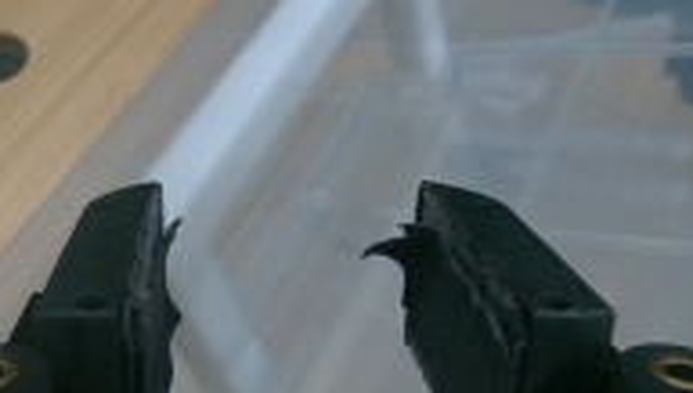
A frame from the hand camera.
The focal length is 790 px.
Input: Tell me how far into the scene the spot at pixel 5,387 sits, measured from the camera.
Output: Looks like 6.7 centimetres.
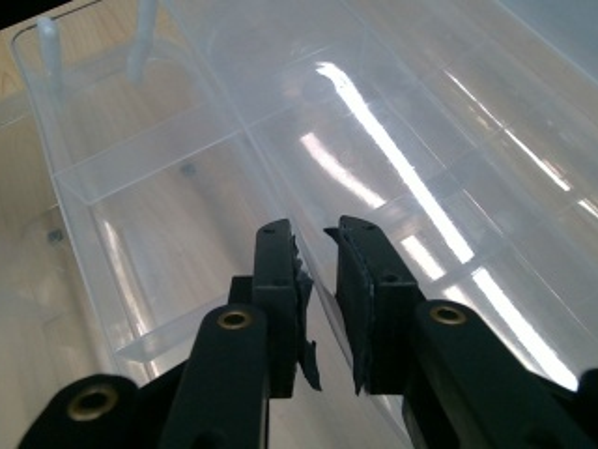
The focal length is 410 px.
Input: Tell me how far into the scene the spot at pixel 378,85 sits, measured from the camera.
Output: Looks like 36.0 centimetres.
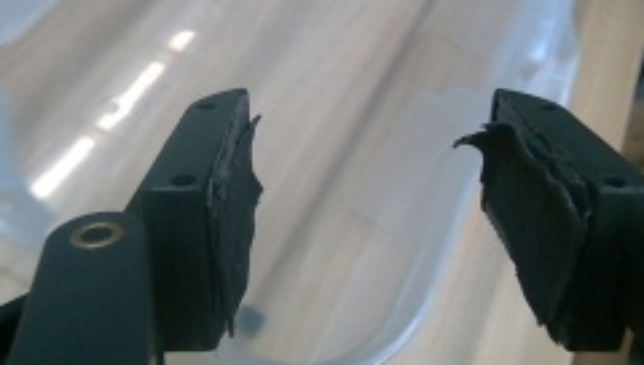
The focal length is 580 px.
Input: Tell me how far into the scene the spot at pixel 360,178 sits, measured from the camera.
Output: Looks like 26.9 centimetres.
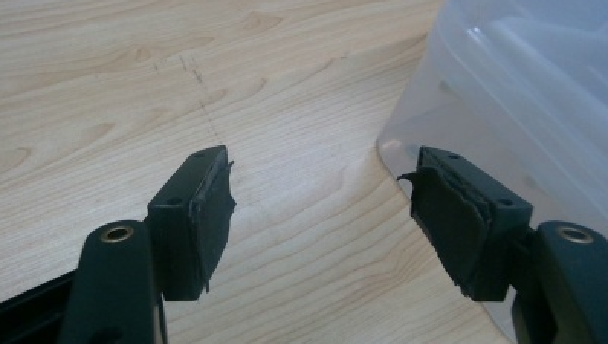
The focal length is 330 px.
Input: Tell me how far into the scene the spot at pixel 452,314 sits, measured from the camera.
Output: Looks like 19.8 centimetres.
